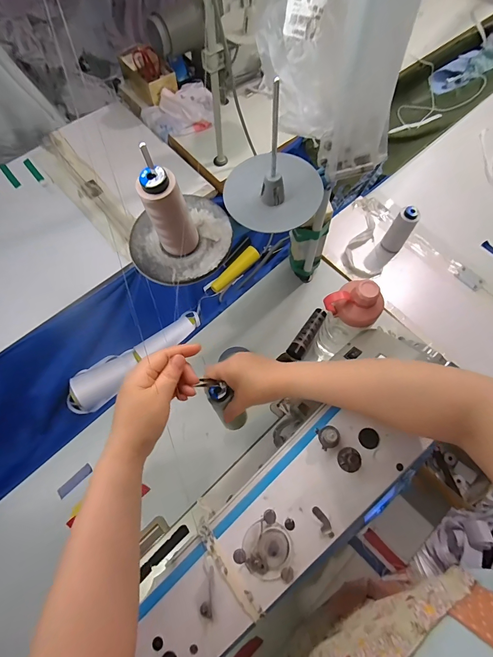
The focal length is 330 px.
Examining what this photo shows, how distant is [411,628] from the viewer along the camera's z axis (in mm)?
241

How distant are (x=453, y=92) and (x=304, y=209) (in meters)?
1.151

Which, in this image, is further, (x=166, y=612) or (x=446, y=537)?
(x=446, y=537)

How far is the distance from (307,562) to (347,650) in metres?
0.077

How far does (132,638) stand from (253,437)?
0.350 meters

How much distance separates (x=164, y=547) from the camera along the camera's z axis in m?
0.548

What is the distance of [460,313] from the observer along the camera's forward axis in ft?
2.400

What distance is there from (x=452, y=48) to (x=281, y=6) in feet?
3.833

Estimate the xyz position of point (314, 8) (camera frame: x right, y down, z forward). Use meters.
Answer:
(0.062, -0.290, 0.301)

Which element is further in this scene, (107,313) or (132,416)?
(107,313)

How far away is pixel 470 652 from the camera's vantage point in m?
0.206

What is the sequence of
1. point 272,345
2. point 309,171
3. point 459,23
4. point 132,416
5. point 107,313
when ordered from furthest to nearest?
point 459,23 > point 107,313 > point 272,345 > point 309,171 > point 132,416

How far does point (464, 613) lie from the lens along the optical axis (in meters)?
0.226

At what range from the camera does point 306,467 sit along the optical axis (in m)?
0.387

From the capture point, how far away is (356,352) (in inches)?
18.39

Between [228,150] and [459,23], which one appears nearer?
[228,150]

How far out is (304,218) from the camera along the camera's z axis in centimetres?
41.3

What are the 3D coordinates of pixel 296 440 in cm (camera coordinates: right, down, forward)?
(6.2, 13.9, 41.2)

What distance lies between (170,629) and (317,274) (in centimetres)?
62.6

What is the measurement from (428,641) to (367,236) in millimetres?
715

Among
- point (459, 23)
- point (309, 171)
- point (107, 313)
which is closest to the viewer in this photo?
point (309, 171)

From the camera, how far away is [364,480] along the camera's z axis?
0.379 m

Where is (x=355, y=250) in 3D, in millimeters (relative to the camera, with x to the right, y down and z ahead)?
(253, -180, 768)
